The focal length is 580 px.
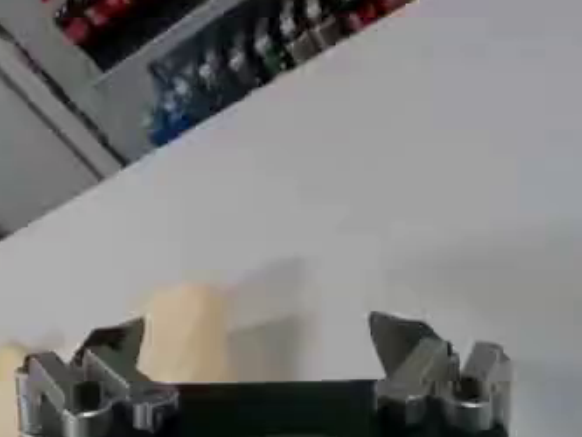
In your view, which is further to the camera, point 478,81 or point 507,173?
point 478,81

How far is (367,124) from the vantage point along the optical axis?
0.408m

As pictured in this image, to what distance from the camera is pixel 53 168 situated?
2307 millimetres

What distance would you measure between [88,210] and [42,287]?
10.3cm

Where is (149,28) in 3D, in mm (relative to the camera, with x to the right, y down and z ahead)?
(-327, -435, 1301)

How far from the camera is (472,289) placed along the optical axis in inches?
10.51

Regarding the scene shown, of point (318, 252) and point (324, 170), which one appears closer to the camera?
point (318, 252)

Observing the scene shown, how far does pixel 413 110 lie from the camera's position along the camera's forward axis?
1.276 ft

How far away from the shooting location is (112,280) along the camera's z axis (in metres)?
0.470

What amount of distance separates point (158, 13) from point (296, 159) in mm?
1006

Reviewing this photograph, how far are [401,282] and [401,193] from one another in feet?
0.217

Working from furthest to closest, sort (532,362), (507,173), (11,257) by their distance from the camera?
(11,257)
(507,173)
(532,362)

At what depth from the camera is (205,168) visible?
515 mm

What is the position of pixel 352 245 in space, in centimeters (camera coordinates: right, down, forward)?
(3.4, 1.5, 33.4)

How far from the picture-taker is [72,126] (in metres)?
2.163

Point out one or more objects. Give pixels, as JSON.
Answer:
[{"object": "clothes", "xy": [182, 326]}]

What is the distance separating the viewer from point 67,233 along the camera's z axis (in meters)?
0.603

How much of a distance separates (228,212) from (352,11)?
3.046ft
